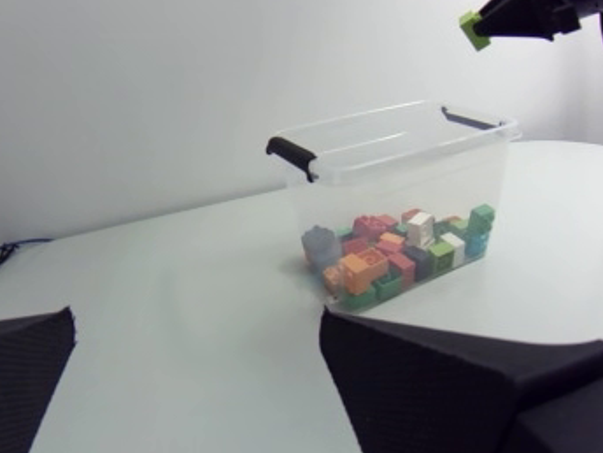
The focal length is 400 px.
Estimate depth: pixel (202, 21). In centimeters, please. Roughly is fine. ~64 centimeters.
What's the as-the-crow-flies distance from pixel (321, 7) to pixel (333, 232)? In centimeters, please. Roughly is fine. ~51 centimeters.
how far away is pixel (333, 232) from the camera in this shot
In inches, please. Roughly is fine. ~16 inches.
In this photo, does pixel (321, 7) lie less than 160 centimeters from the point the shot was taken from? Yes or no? Yes.
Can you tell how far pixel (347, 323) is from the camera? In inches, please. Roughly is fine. ~4 inches.
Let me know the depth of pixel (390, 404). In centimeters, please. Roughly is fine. ~8 centimeters.
